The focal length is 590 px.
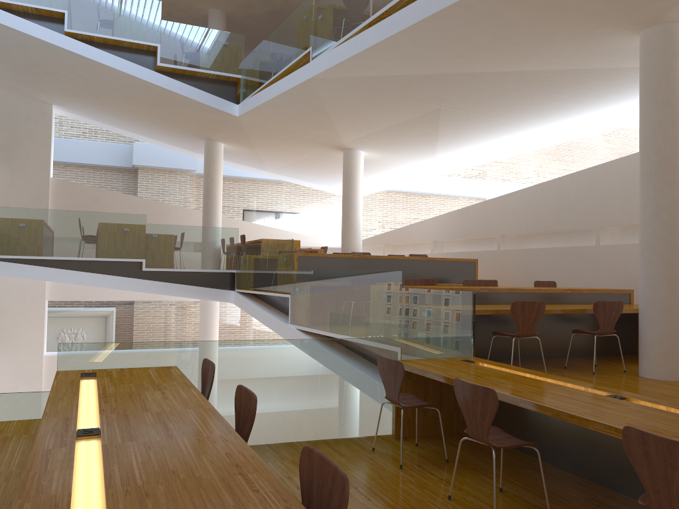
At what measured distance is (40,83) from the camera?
1197cm

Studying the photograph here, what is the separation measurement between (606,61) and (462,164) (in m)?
5.20

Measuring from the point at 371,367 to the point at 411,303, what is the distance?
1276 mm

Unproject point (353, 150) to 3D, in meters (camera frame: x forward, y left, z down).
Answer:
(11.94, -0.29, -2.11)

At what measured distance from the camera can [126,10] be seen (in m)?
10.1

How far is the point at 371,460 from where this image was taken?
4.01m

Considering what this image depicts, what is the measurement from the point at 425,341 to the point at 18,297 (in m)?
11.5

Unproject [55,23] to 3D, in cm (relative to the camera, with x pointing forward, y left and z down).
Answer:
(987, 477, -388)

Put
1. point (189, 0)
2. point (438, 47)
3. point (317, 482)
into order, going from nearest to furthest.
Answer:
point (317, 482) < point (438, 47) < point (189, 0)

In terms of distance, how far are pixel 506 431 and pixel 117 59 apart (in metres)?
8.82

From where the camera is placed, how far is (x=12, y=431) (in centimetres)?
350

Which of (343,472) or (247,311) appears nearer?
(343,472)

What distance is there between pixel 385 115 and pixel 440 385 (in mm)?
5680

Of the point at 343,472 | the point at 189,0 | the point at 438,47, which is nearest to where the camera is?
the point at 343,472

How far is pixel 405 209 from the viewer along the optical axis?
13.7 metres

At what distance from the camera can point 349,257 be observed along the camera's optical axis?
8788 mm

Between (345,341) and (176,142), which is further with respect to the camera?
(176,142)

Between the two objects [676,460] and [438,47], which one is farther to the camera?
[438,47]

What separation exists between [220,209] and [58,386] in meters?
10.2

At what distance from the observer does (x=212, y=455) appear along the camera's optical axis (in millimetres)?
2122

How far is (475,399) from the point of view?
10.3 feet

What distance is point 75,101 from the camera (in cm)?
1269

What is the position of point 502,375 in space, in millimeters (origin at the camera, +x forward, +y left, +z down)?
(3991, -1109, 821)
